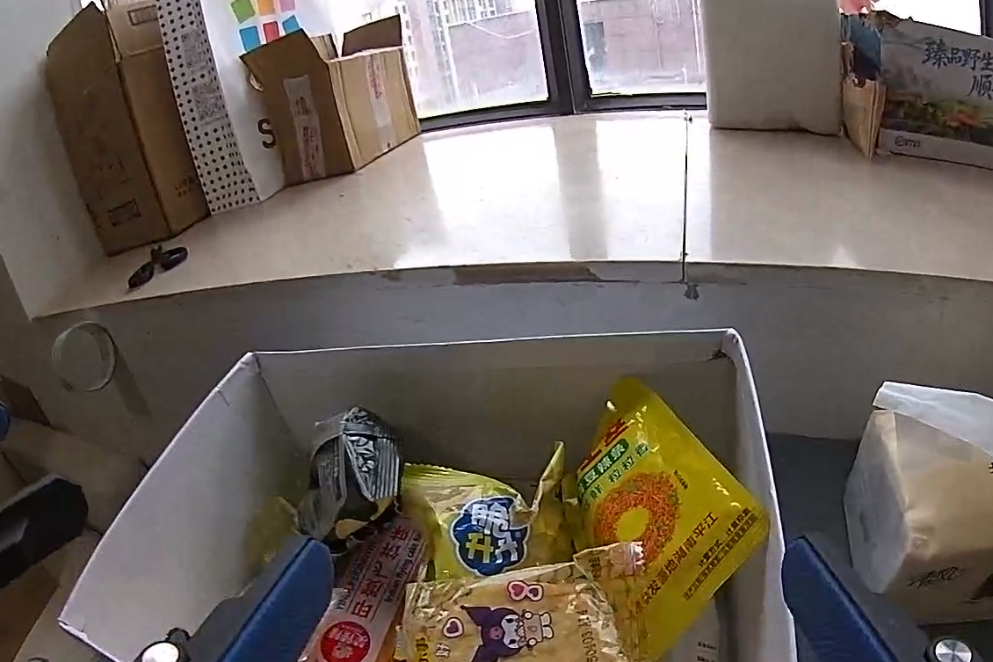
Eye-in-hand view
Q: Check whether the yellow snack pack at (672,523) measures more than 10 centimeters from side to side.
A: nope
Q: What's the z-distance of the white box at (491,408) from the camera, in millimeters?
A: The depth is 295 millimeters.
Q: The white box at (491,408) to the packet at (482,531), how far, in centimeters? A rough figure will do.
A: My estimate is 9 centimeters.
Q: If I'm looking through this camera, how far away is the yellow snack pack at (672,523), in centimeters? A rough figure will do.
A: Somewhere near 20 centimeters.
